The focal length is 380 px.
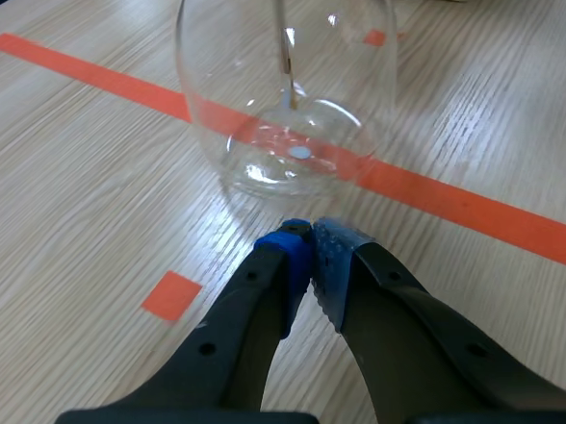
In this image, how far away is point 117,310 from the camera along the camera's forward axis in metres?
0.165

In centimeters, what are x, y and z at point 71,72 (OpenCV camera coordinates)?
(-16.1, -10.7, 28.8)

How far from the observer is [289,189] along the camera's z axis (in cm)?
19.1

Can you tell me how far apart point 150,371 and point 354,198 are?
11.6cm

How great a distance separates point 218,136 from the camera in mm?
222

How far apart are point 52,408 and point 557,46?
319mm

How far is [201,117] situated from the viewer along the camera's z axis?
0.765ft

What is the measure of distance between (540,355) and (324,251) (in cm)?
8.8

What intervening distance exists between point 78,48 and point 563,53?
34.6 cm

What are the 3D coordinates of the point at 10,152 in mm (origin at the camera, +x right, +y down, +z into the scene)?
(-175, -38, 241)

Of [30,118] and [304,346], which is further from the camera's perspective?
[30,118]

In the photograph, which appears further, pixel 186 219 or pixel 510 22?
pixel 510 22

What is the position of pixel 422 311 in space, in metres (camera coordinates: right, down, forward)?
(0.028, 0.020, 0.076)

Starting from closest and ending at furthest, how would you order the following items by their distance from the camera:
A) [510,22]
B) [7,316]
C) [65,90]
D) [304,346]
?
[304,346] < [7,316] < [510,22] < [65,90]

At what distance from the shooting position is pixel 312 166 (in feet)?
0.646

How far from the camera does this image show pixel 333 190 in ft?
0.611

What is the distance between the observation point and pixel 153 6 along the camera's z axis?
33.7cm

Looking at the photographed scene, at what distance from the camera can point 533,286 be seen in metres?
0.145

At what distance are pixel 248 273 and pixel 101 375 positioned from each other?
9.9 cm

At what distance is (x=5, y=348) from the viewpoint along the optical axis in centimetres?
16.1

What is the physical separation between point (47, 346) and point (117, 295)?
0.035m

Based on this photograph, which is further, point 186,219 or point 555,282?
point 186,219

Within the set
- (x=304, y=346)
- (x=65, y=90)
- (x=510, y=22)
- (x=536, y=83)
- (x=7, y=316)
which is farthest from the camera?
(x=65, y=90)
